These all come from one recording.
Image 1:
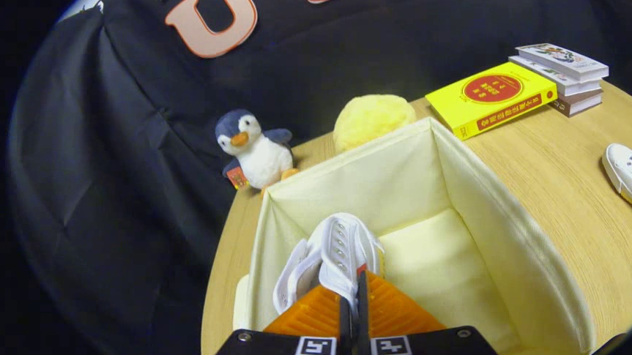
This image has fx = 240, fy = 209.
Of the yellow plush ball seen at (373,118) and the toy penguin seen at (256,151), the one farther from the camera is the toy penguin.
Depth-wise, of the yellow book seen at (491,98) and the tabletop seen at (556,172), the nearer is the tabletop.
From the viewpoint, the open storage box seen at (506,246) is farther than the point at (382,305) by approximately 27 millimeters.
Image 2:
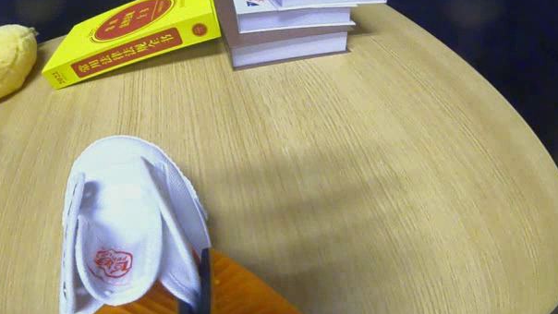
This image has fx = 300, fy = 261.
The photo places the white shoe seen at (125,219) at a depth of 129 millimeters.
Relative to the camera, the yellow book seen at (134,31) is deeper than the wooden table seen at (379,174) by 70 millimeters.
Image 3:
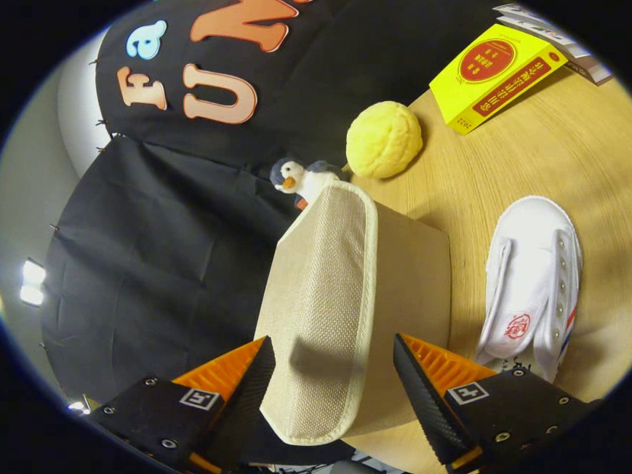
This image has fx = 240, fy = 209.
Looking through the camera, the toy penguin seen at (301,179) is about 584 millimeters away.
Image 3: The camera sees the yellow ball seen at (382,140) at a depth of 342 millimeters.
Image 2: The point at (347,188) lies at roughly 241 millimeters from the camera.
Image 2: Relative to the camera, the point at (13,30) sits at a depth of 302 millimeters.
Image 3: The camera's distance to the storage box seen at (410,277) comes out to 193 millimeters.
